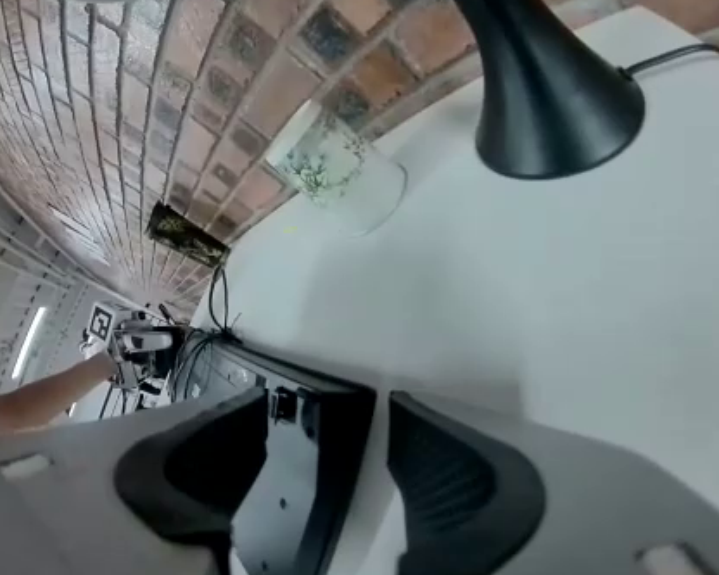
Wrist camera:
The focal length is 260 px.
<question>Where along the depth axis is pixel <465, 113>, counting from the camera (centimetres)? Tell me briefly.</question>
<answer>Roughly 16.9cm from the viewpoint.</answer>
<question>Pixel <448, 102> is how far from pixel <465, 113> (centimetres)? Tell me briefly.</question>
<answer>Approximately 3.6cm.</answer>
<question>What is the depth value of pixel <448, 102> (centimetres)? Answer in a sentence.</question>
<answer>The depth is 19.2cm.</answer>
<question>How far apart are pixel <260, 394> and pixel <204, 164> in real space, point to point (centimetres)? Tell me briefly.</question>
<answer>approx 41.8cm</answer>
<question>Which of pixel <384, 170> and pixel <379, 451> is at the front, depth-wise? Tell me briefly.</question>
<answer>Should be pixel <379, 451>.</answer>
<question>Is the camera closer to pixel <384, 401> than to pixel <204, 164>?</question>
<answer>yes</answer>
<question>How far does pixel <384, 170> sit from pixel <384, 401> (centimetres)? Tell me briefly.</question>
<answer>Roughly 14.5cm in a straight line.</answer>
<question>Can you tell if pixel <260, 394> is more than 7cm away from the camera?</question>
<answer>yes</answer>
